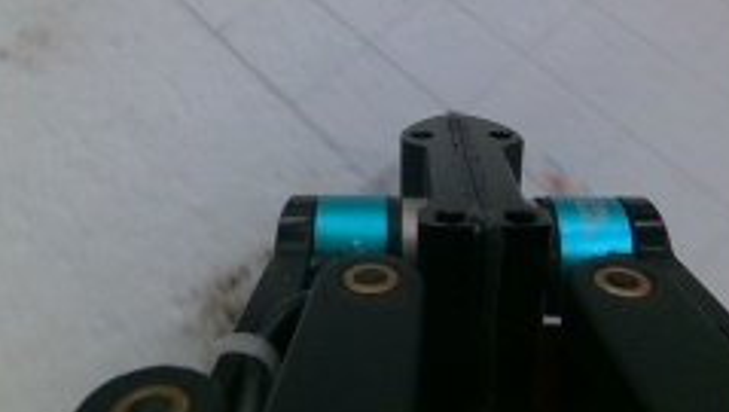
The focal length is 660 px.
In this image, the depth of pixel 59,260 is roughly 11.4 cm.
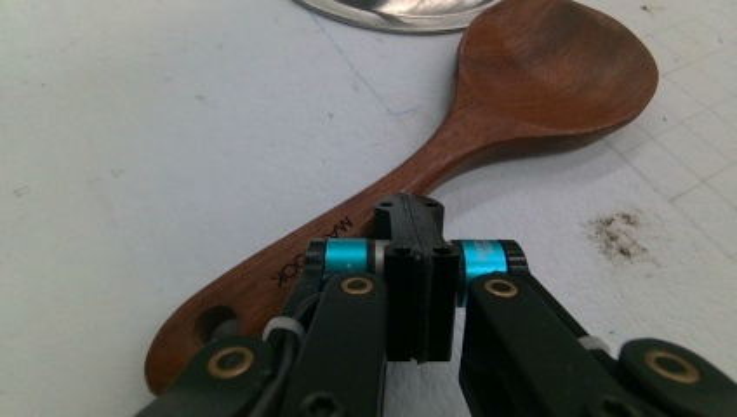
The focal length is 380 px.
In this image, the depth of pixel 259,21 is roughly 16.8 cm.
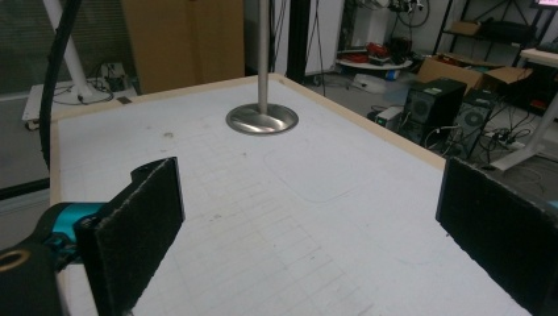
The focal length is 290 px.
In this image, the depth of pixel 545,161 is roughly 164.7 cm.
